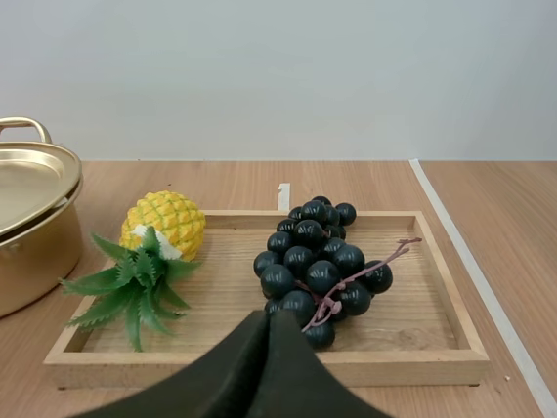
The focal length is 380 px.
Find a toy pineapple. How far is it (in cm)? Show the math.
Pixel: (163, 224)
Endpoints: (115, 318), (163, 191)
Size in the image = sqrt((163 - 115)^2 + (318 - 191)^2) = 136 px
Actual size ≈ 9.7 cm
Depth = focal length * actual size / size in the image = 380 * 9.7 / 136 = 27.1 cm
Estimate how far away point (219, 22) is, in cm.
39.0
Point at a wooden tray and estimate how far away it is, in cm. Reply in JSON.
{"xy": [430, 367], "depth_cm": 22.6}
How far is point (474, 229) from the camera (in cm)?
37.1
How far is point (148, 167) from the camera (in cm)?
46.2
